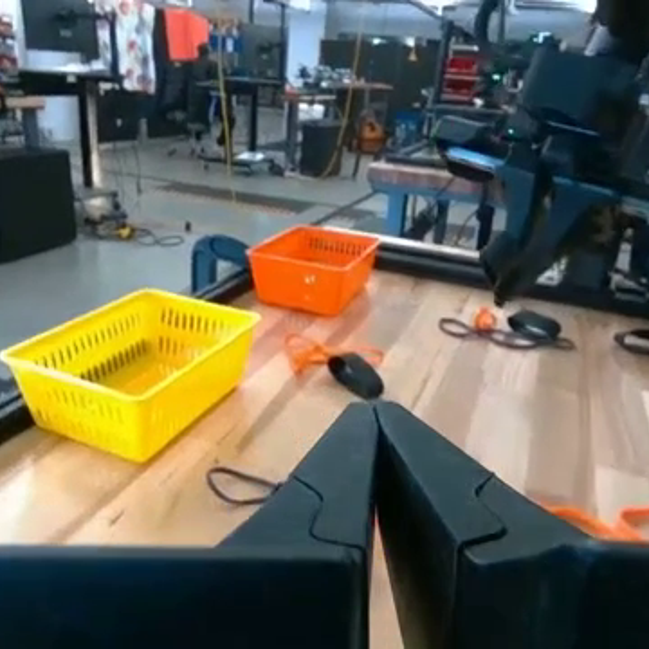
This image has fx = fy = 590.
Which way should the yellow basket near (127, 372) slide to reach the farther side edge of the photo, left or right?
right

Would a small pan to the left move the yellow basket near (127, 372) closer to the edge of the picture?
no

